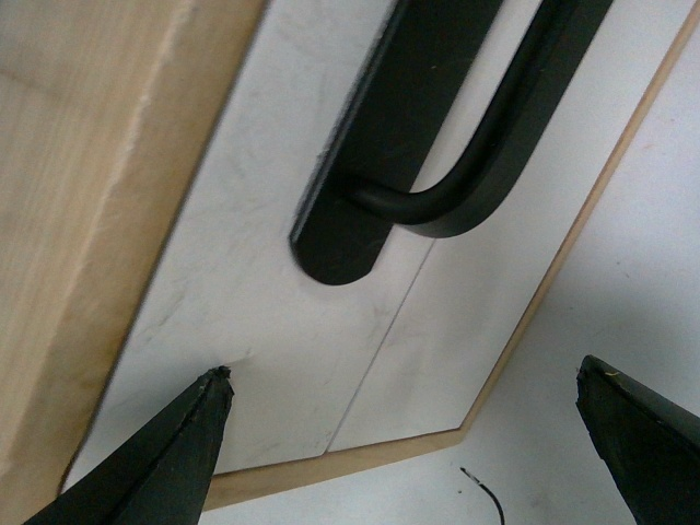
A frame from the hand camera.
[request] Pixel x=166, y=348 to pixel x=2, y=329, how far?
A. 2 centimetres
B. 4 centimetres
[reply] B
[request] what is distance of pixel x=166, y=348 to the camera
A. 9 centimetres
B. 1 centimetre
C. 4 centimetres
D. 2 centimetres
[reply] A
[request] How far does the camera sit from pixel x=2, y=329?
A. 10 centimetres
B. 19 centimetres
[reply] A
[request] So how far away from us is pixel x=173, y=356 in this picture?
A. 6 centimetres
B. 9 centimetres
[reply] B
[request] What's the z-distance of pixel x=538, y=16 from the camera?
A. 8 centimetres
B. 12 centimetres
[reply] A
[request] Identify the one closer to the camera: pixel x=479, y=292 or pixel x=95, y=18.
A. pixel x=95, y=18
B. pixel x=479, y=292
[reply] A
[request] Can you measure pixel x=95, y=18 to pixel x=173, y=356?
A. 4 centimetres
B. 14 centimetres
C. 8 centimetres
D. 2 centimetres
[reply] C
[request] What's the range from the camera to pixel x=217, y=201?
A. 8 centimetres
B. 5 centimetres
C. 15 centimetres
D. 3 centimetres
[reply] A
